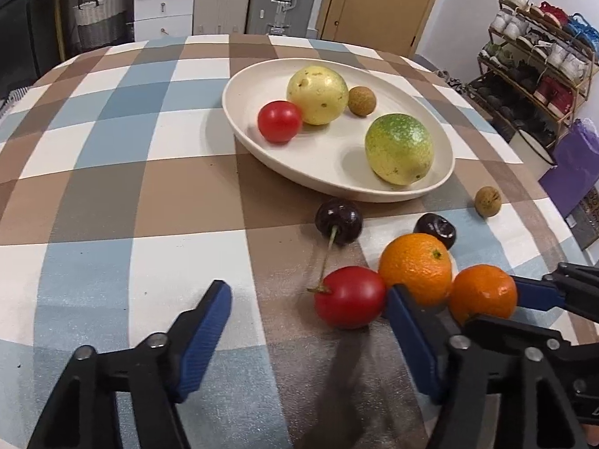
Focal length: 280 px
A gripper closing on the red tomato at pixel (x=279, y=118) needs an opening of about 31 millimetres.
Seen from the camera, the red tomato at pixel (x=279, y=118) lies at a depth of 179 millimetres.
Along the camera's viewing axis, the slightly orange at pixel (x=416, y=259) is 122 millimetres out.
